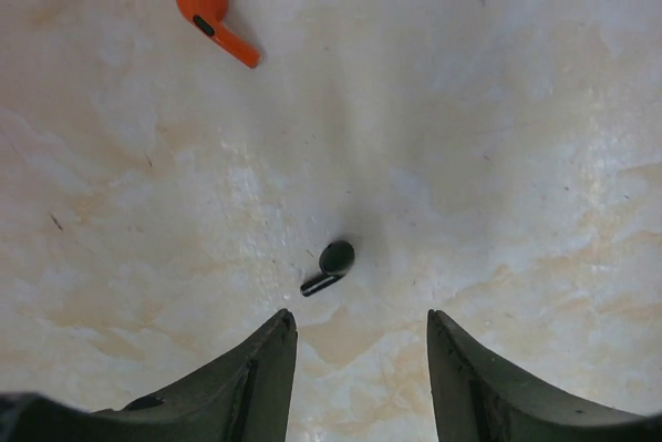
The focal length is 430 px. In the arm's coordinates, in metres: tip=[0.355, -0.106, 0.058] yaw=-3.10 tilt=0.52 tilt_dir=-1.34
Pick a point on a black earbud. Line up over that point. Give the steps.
Black earbud: pixel (338, 255)
Spot straight below the gripper: (374, 276)
Error right in the picture ~ -0.014 m
Error up in the picture ~ 0.013 m
Picture right, in the arm's axes = (cos(yaw), sin(yaw)) = (cos(-3.10), sin(-3.10)) = (-0.999, -0.042)
Picture up, in the arm's axes = (-sin(yaw), cos(yaw)) = (0.042, -0.999)
Move = error right * picture right + error up * picture up = -0.014 * (-0.999, -0.042) + 0.013 * (0.042, -0.999) = (0.015, -0.012) m
Goal = tip + move = (0.355, -0.106) + (0.015, -0.012) = (0.370, -0.118) m
Length of the move = sqrt(0.015**2 + (-0.012)**2) = 0.019 m
Already lined up (within 0.02 m)? 0.019 < 0.02, so yes
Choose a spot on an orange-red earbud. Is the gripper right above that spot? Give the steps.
Orange-red earbud: pixel (210, 24)
Spot straight below the gripper: (374, 276)
Error right in the picture ~ -0.052 m
Error up in the picture ~ 0.095 m
Picture right, in the arm's axes = (cos(yaw), sin(yaw)) = (cos(-3.10), sin(-3.10)) = (-0.999, -0.042)
Picture up, in the arm's axes = (-sin(yaw), cos(yaw)) = (0.042, -0.999)
Move = error right * picture right + error up * picture up = -0.052 * (-0.999, -0.042) + 0.095 * (0.042, -0.999) = (0.056, -0.093) m
Goal = tip + move = (0.355, -0.106) + (0.056, -0.093) = (0.411, -0.199) m
Length of the move = sqrt(0.056**2 + (-0.093)**2) = 0.109 m
Lined up (within 0.02 m)? 0.109 >= 0.02, so no
